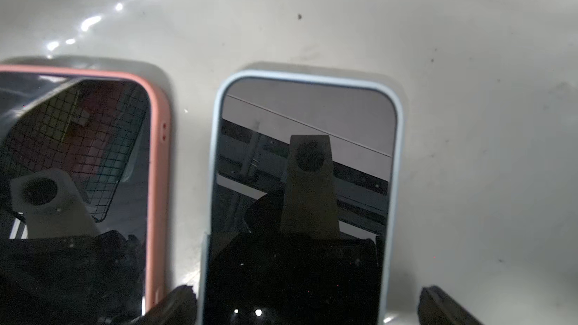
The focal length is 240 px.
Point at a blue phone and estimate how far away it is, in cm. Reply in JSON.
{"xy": [304, 176], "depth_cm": 9.9}
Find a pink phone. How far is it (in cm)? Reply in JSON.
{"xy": [74, 139], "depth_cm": 9.7}
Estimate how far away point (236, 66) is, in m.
0.097
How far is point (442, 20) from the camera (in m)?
0.096
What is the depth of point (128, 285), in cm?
9.4
